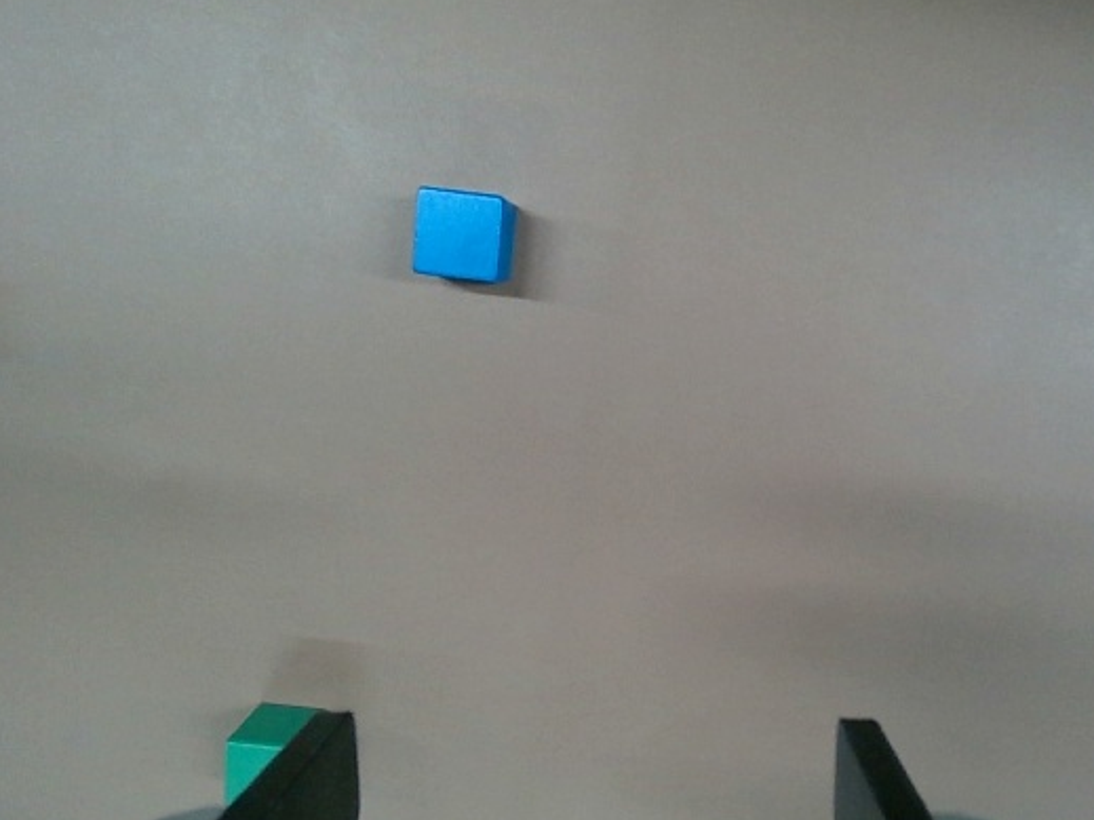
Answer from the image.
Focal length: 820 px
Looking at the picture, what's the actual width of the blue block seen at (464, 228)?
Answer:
5.4cm wide.
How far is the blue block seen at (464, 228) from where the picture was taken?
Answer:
46.3cm.
